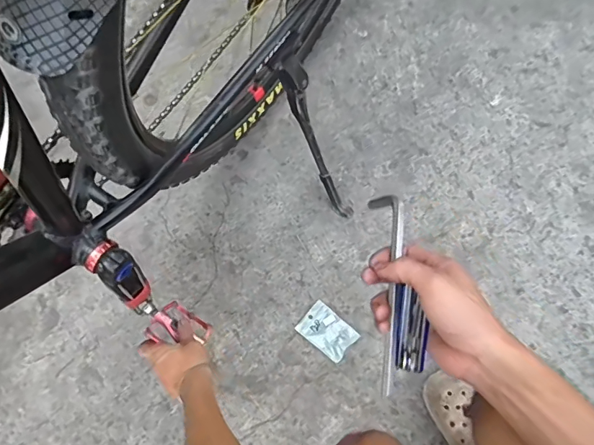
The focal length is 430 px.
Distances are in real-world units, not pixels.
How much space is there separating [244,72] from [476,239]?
54.4 cm

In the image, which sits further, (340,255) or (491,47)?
(491,47)

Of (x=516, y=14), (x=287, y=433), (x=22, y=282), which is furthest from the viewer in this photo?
(x=516, y=14)

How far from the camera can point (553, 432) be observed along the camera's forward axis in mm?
308

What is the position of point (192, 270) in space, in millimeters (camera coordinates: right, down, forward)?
(-196, 90, 816)

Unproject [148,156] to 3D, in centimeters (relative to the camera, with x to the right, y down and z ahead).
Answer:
(-17.4, -7.7, 50.8)

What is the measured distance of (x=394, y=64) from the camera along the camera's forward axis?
2.957 feet

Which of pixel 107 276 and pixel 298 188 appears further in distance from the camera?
pixel 298 188

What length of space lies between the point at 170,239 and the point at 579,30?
0.959m

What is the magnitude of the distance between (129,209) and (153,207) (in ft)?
1.088

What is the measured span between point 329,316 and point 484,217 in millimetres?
353

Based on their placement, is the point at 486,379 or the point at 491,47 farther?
the point at 491,47

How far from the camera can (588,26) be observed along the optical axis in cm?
91.7

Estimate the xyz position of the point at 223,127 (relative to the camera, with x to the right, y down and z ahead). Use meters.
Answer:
(-0.124, -0.161, 0.727)

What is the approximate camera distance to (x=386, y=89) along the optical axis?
0.887 m

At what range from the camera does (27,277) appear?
0.439 m

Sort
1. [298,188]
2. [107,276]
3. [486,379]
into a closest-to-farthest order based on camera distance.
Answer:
[486,379] < [107,276] < [298,188]

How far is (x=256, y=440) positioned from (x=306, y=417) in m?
0.094

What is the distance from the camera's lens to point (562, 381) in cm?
31.5

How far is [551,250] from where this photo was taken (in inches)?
31.95

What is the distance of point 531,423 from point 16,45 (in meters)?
0.439

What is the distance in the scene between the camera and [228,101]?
1.700 ft

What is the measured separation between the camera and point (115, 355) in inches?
30.86
